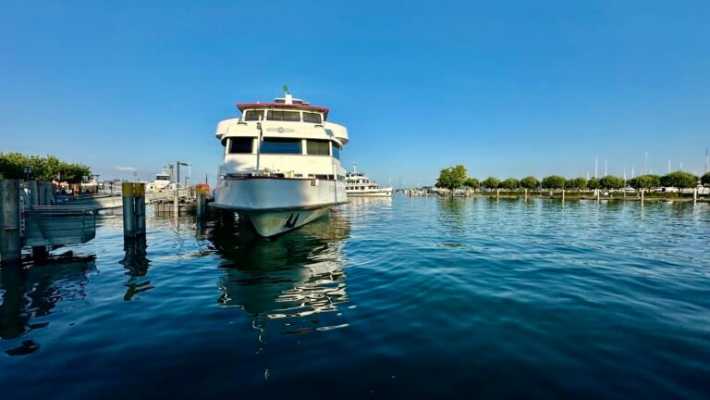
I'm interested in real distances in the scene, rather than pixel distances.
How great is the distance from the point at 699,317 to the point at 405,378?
5.38 metres

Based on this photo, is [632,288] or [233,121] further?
[233,121]

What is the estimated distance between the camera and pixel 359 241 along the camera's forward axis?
13984 millimetres

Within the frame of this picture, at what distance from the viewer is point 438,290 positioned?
6754 mm

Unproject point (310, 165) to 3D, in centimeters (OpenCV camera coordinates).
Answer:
(-232, -179, 1659)

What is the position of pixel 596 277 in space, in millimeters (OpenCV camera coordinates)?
(5874, 1876, 7789)

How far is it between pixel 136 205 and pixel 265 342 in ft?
46.5

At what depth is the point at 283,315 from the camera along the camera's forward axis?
5.52 meters

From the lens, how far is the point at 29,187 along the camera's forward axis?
53.6 ft

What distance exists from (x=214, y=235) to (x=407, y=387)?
1496 centimetres

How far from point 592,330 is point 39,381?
7132 mm

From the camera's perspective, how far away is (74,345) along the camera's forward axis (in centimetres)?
439

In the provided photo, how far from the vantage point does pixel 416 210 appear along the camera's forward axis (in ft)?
125

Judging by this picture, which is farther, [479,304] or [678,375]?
[479,304]

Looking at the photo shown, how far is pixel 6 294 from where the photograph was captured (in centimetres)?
666

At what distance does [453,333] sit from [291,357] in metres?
2.31

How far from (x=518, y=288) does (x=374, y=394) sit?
486 centimetres

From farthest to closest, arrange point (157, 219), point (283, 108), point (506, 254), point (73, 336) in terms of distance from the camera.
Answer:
point (157, 219) > point (283, 108) > point (506, 254) > point (73, 336)

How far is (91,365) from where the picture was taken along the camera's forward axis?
153 inches

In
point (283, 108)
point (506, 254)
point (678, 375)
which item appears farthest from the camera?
point (283, 108)

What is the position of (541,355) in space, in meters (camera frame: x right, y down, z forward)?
(2.34, 1.94, 4.02)

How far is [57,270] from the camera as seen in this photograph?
8.87 meters

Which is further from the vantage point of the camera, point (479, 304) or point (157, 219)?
point (157, 219)
